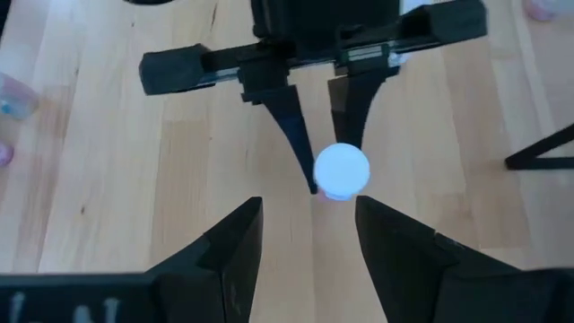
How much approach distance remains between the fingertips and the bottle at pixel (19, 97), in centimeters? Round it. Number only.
18

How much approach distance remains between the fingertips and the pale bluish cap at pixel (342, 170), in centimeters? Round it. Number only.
3

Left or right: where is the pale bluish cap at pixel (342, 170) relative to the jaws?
right

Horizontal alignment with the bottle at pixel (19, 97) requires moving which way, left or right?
left

